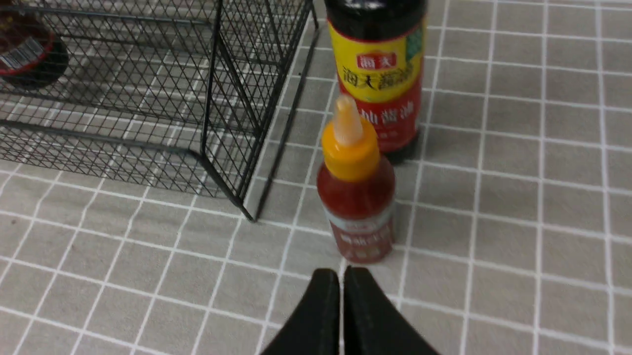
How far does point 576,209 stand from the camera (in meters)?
0.361

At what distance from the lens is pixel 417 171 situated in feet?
1.304

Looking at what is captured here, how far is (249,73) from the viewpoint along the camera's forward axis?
0.479 meters

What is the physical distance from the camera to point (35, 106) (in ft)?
1.703

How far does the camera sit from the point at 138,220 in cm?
41.7

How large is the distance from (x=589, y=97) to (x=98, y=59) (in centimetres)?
53.3

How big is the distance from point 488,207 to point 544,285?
7.3cm

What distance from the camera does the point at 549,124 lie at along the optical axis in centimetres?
40.3

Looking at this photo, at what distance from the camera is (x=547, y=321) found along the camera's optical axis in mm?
324

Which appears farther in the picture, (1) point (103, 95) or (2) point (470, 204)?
(1) point (103, 95)

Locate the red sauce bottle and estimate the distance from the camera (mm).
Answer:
(356, 197), 267 mm

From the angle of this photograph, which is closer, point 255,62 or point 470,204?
point 470,204

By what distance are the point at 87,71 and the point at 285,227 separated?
0.323 meters

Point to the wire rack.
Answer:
(211,73)

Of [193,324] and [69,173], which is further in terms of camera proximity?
[69,173]

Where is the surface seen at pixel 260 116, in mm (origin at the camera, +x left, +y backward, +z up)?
(64, -442, 69)

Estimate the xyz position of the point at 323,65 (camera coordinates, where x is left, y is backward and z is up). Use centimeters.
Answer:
(0.3, -47.5, 12.8)

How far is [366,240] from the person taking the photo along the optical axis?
0.309 metres

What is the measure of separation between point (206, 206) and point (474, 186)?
0.784ft
